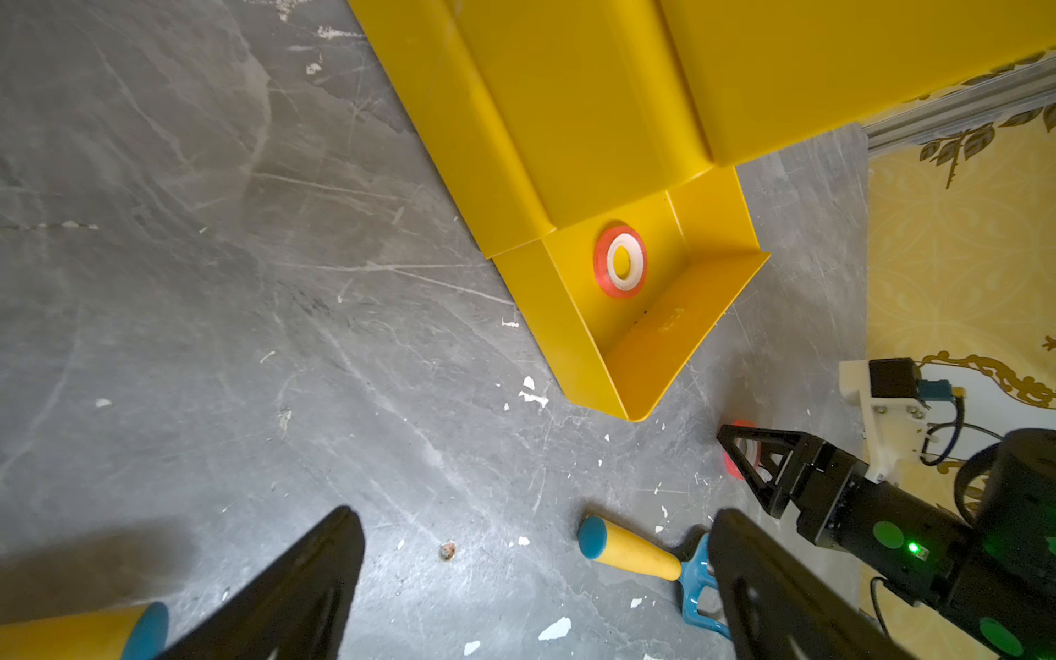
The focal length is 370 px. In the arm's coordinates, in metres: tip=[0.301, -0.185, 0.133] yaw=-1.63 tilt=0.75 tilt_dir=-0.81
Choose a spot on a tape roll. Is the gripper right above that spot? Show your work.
Tape roll: at (621, 237)
Going straight down, the gripper lands at: (404, 427)
Error right in the picture: about 0.156 m
Error up in the picture: about 0.118 m
Picture right, in the arm's axes = (cos(yaw), sin(yaw)) = (cos(-1.63), sin(-1.63)) = (-0.059, -0.998)
Picture up, in the arm's axes = (-sin(yaw), cos(yaw)) = (0.998, -0.059)
Move = error right * picture right + error up * picture up = 0.156 * (-0.059, -0.998) + 0.118 * (0.998, -0.059) = (0.109, -0.163) m
Goal = tip + move = (0.301, -0.185) + (0.109, -0.163) = (0.410, -0.348) m
Distance to move = sqrt(0.109^2 + (-0.163)^2) = 0.196 m
Lined up (within 0.02 m)? 0.196 >= 0.02, so no
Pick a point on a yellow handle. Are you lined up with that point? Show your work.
Yellow handle: at (610, 544)
Going straight down, the gripper lands at: (404, 427)
Error right in the picture: about 0.130 m
Error up in the picture: about -0.084 m
Picture right, in the arm's axes = (cos(yaw), sin(yaw)) = (cos(-1.63), sin(-1.63)) = (-0.059, -0.998)
Picture up, in the arm's axes = (-sin(yaw), cos(yaw)) = (0.998, -0.059)
Move = error right * picture right + error up * picture up = 0.130 * (-0.059, -0.998) + (-0.084) * (0.998, -0.059) = (-0.092, -0.125) m
Goal = tip + move = (0.301, -0.185) + (-0.092, -0.125) = (0.209, -0.310) m
Distance to move = sqrt((-0.092)^2 + (-0.125)^2) = 0.155 m
Lined up (within 0.02 m)? 0.155 >= 0.02, so no
